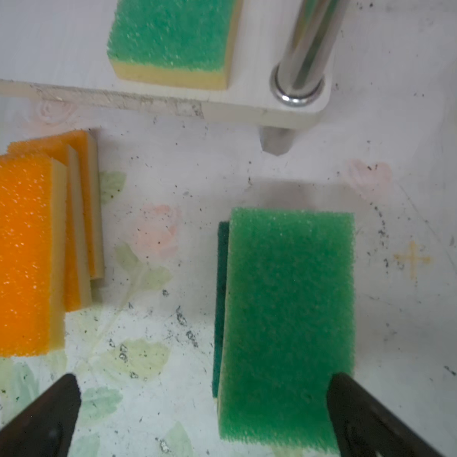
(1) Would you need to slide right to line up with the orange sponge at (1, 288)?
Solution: nope
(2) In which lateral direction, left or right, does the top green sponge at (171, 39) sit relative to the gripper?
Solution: left
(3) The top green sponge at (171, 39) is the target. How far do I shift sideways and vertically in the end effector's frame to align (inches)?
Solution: left by 0.6 inches / up by 4.6 inches
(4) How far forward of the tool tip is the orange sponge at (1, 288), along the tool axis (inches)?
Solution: about 2.5 inches
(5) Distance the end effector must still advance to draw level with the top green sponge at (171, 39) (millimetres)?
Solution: about 113 millimetres
